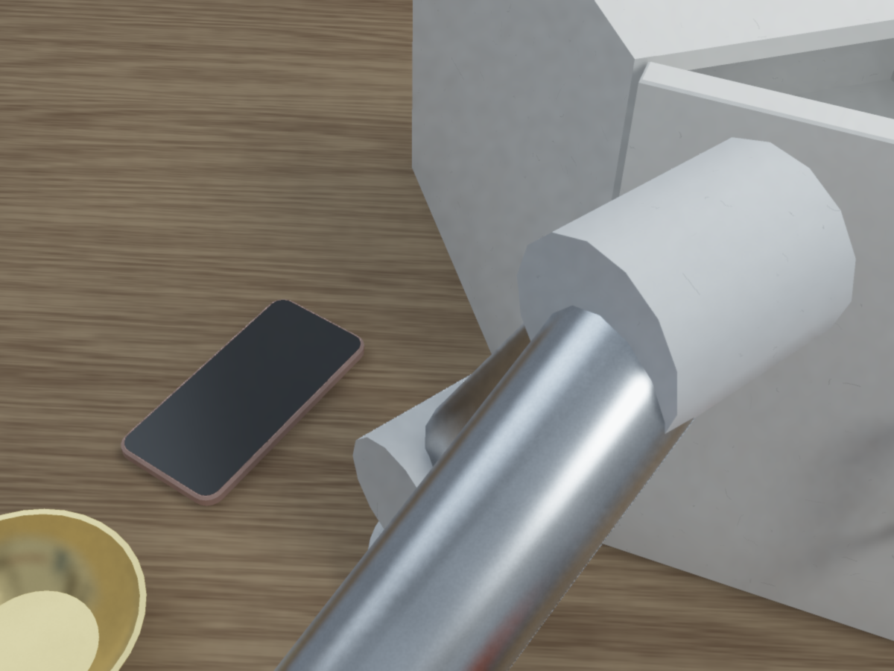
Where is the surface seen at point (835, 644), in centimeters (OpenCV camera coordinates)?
(19.8, 15.7, 61.2)

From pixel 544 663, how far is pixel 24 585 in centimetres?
26.8

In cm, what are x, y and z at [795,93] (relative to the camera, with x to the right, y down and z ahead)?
(26.6, -18.5, 91.8)

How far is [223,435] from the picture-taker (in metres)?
0.68

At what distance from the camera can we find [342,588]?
0.33 meters

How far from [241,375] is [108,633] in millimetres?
176

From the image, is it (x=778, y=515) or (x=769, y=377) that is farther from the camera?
(x=778, y=515)

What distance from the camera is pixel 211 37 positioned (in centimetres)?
96.6

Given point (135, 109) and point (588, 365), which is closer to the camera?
point (588, 365)

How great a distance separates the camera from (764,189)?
0.34 meters

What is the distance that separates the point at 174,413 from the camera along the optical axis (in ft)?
2.27

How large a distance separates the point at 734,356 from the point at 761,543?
294mm

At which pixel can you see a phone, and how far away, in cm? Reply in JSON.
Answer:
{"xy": [242, 401], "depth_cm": 70.0}

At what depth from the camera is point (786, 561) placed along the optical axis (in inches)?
23.56

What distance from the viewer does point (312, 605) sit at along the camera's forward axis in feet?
2.03

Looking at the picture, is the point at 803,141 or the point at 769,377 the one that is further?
the point at 769,377

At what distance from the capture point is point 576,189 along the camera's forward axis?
53.5 cm

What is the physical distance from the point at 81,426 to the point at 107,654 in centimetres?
15.6
